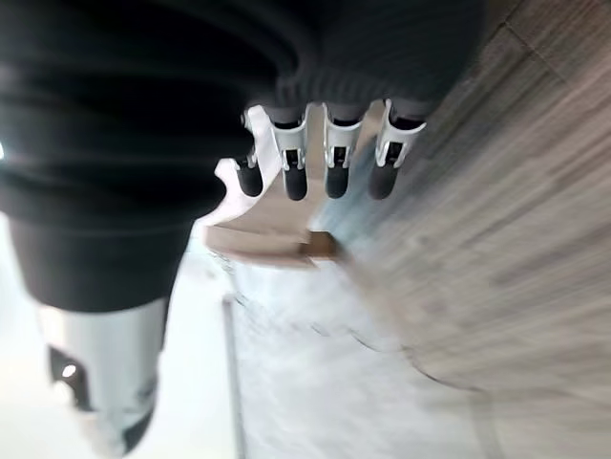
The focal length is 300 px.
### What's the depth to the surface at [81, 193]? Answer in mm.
49 millimetres

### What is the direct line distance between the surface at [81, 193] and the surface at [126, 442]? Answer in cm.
7.0 centimetres

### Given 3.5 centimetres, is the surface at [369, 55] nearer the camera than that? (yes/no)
no

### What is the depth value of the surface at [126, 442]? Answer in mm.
81 millimetres

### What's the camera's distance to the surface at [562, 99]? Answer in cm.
55.2 centimetres

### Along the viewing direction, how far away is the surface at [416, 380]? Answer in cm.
93.0 centimetres

